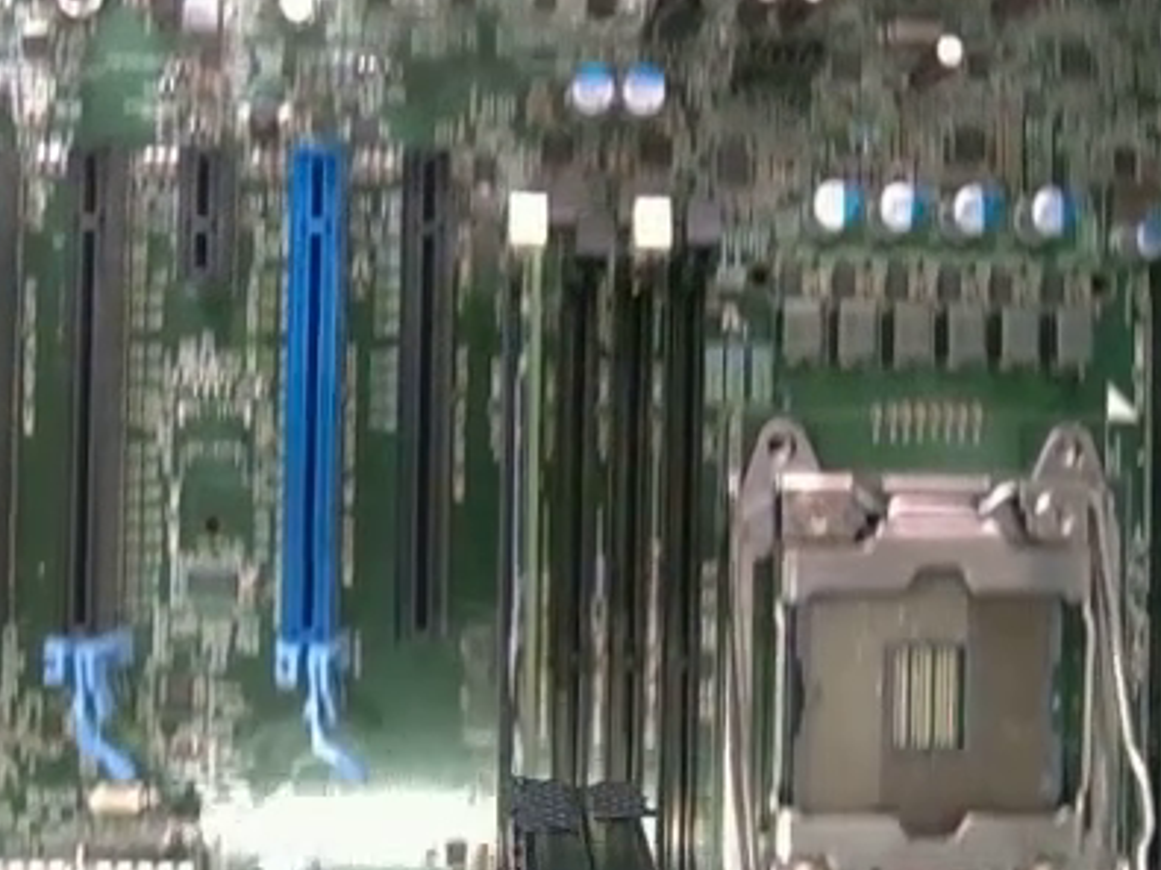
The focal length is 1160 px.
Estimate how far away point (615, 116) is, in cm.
22.1
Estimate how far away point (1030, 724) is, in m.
0.218
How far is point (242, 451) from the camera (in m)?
0.217
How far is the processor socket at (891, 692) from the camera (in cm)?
22.3
